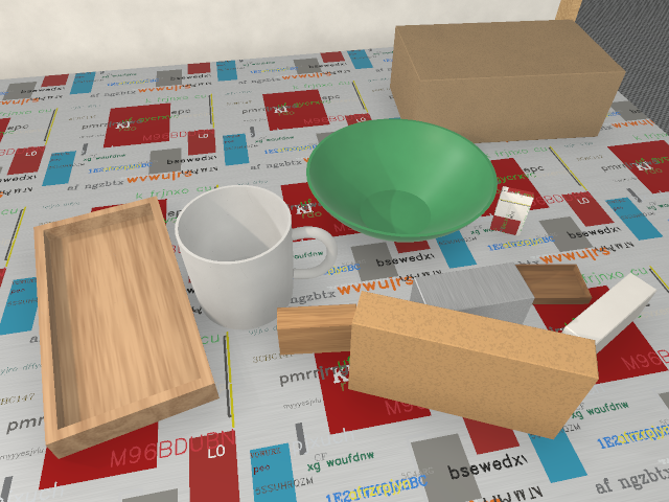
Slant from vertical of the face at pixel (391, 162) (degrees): 47
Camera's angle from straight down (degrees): 44
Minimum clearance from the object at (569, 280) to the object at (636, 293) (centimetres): 1.1
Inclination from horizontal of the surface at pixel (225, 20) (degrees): 90
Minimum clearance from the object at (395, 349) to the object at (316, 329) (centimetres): 0.7
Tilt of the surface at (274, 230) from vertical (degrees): 2
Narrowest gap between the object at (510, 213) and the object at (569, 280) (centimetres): 4.9
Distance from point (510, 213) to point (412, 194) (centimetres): 11.4
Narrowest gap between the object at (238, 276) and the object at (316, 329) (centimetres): 1.4
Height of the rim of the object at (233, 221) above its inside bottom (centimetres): 8.9
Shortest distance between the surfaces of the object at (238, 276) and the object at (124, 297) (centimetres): 0.7
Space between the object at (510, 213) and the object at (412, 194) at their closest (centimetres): 0.9
